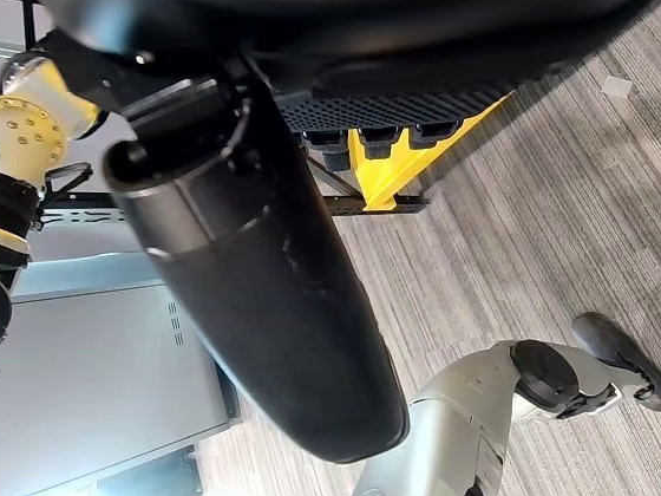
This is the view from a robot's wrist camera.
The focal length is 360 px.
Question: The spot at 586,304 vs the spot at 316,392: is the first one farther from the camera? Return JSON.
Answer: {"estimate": true}

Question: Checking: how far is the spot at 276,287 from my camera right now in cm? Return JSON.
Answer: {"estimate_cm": 7.2}

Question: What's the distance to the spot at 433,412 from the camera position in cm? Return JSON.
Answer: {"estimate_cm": 29.5}

